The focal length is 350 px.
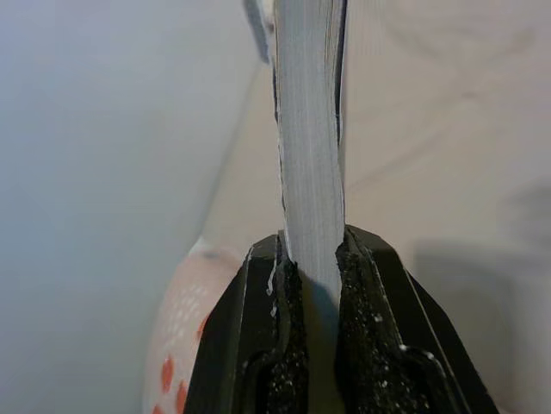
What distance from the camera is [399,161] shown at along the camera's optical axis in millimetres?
458

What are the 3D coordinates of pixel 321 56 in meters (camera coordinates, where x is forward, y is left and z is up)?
(0.084, -0.011, 0.036)

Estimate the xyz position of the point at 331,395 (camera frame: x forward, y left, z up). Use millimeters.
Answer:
(75, -12, -40)

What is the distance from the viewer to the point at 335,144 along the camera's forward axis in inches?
3.34

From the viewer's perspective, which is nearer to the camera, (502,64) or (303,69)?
(303,69)

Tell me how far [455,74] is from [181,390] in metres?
0.502

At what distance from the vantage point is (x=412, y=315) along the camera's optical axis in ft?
0.205

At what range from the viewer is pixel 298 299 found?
2.91 inches

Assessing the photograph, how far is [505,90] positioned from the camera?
1.215 feet

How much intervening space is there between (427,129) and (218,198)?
2.089ft

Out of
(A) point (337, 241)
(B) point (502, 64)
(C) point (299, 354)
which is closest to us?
(C) point (299, 354)

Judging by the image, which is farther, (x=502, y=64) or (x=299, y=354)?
(x=502, y=64)

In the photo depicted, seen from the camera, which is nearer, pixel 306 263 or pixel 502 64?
pixel 306 263

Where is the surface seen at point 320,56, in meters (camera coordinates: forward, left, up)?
(0.084, -0.010, 0.036)

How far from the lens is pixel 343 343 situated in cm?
7.4

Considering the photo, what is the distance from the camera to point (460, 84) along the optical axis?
1.383ft

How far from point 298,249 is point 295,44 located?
0.049 m

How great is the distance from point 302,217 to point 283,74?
35 millimetres

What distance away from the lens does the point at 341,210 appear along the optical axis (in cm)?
8.4

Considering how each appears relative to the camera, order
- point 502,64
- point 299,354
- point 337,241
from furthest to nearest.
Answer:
point 502,64 > point 337,241 > point 299,354

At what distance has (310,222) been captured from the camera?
0.272ft

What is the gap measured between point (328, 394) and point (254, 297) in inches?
1.12

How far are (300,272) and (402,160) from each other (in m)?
0.412
